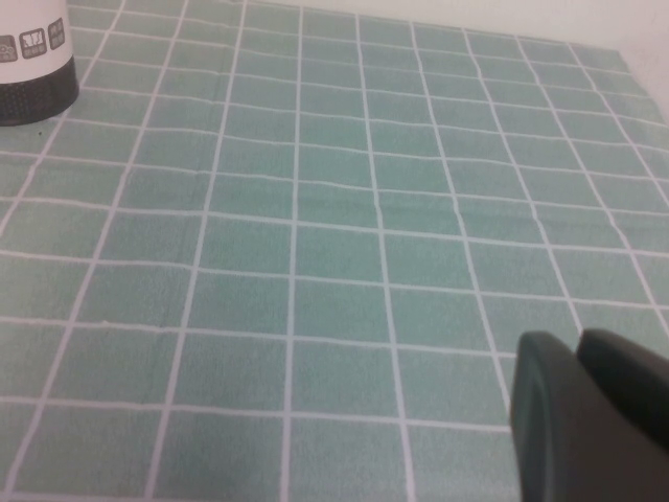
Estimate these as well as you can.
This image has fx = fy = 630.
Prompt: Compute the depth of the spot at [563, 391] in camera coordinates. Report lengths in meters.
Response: 0.094 m

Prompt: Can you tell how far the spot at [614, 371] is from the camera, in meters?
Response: 0.098 m

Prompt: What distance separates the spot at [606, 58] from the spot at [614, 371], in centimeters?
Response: 66.4 cm

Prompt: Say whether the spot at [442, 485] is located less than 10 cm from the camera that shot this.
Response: Nope

